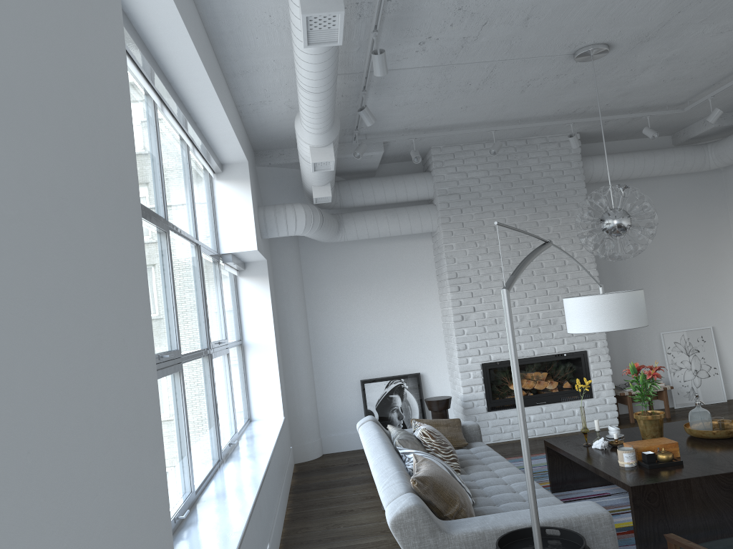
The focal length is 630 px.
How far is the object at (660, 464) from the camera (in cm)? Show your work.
Edge pixels: (639, 466), (683, 462)
Physical size ~ 26.6 cm
Apparent size = sqrt((683 - 639)**2 + (466 - 462)**2) = 44 px
Distance = focal length * physical size / apparent size = 630 * 26.6 / 44 = 380.9 cm
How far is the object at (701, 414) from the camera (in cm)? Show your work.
Edge pixels: (697, 393), (699, 430)
Physical size ~ 25.5 cm
Apparent size = sqrt((699 - 697)**2 + (430 - 393)**2) = 37 px
Distance = focal length * physical size / apparent size = 630 * 25.5 / 37 = 434.2 cm
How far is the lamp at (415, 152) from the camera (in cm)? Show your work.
Edge pixels: (412, 140), (420, 162)
Physical size ~ 23.3 cm
Apparent size = sqrt((420 - 412)**2 + (162 - 140)**2) = 23 px
Distance = focal length * physical size / apparent size = 630 * 23.3 / 23 = 638.2 cm
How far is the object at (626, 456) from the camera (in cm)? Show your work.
Edge pixels: (626, 446), (626, 467)
Physical size ~ 12.9 cm
Apparent size = 467 - 446 = 21 px
Distance = focal length * physical size / apparent size = 630 * 12.9 / 21 = 387.0 cm
